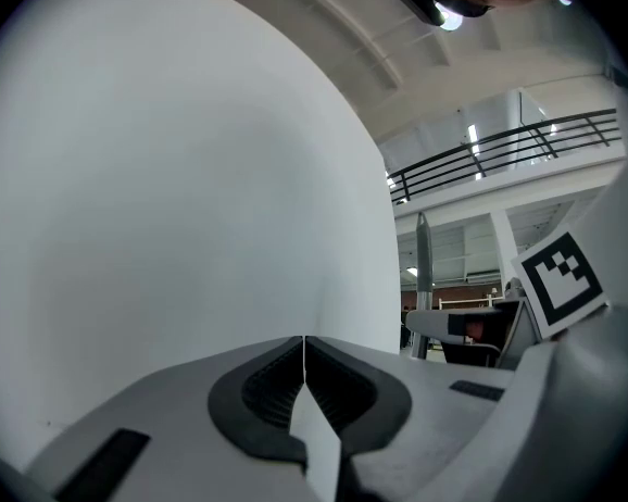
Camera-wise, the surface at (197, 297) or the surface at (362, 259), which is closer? The surface at (197, 297) sits closer.
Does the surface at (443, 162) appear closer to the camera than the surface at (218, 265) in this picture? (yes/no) No
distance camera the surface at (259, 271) About 25.2 centimetres from the camera.
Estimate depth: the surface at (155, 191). 15.1 centimetres.
